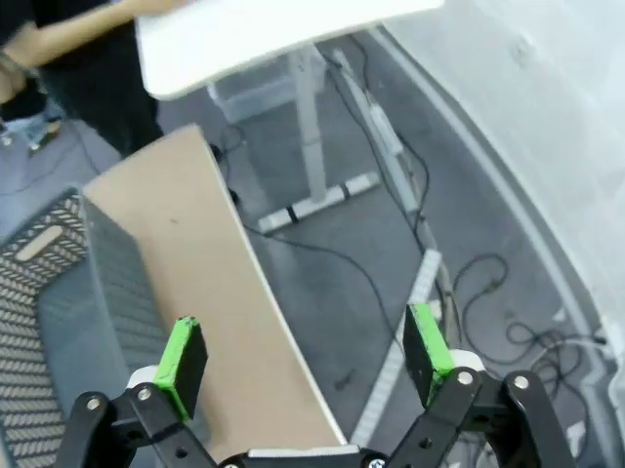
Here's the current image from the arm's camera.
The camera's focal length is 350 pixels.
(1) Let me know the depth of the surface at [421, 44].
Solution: 145 cm
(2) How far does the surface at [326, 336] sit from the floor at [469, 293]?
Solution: 54 cm
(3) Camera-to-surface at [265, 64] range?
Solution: 170 cm
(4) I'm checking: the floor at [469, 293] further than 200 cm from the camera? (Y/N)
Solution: N
